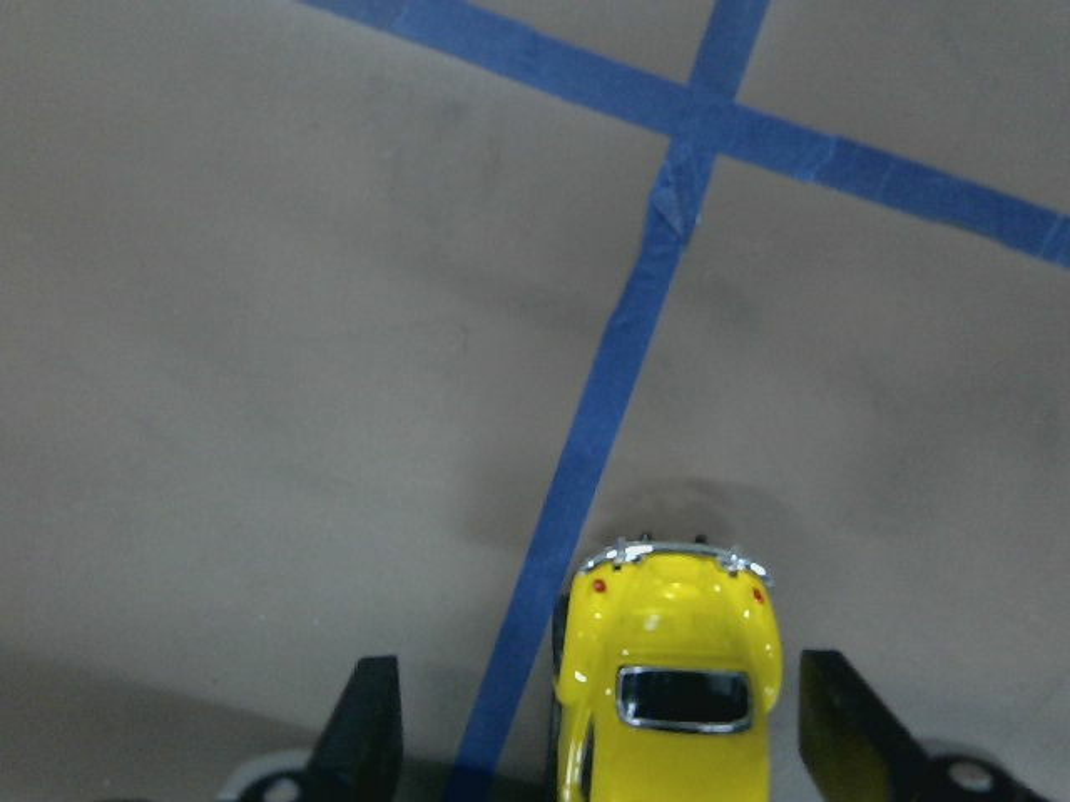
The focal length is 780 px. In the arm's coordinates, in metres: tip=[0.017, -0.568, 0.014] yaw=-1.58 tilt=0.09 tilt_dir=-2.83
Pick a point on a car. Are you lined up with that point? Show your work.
Car: pixel (666, 635)
Spot straight below the gripper: (595, 680)
Offset right in the image ~ 0.013 m
Offset up in the image ~ 0.012 m
Image right, in the arm's axes = (cos(yaw), sin(yaw)) = (cos(-1.58), sin(-1.58)) = (-0.009, -1.000)
Image up, in the arm's axes = (-sin(yaw), cos(yaw)) = (1.000, -0.009)
Move = offset right * image right + offset up * image up = 0.013 * (-0.009, -1.000) + 0.012 * (1.000, -0.009) = (0.012, -0.013) m
Target = tip + move = (0.017, -0.568) + (0.012, -0.013) = (0.029, -0.581) m
Distance to move = sqrt(0.012**2 + (-0.013)**2) = 0.018 m
Lined up (within 0.02 m)? 0.018 < 0.02, so yes
